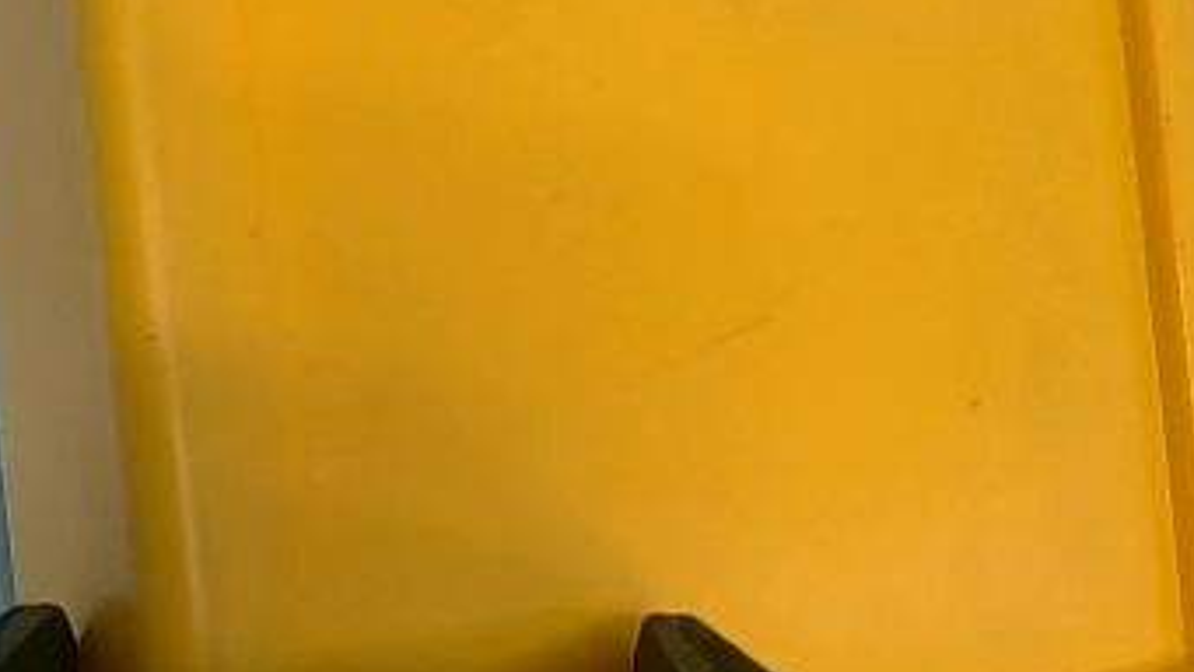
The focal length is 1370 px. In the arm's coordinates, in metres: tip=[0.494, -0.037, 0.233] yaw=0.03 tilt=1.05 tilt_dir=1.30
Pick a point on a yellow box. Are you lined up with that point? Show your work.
Yellow box: pixel (593, 85)
Where the gripper would land, going straight down: (351, 640)
Gap right in the picture ≈ 0.020 m
Gap up in the picture ≈ 0.059 m
Picture right, in the arm's axes = (cos(yaw), sin(yaw)) = (cos(0.03), sin(0.03)) = (1.000, 0.030)
Picture up, in the arm's axes = (-sin(yaw), cos(yaw)) = (-0.030, 1.000)
Move = gap right * picture right + gap up * picture up = 0.020 * (1.000, 0.030) + 0.059 * (-0.030, 1.000) = (0.018, 0.060) m
Goal = tip + move = (0.494, -0.037) + (0.018, 0.060) = (0.512, 0.023) m
Distance to move = sqrt(0.018^2 + 0.060^2) = 0.063 m
Lined up (within 0.02 m)? 0.063 >= 0.02, so no
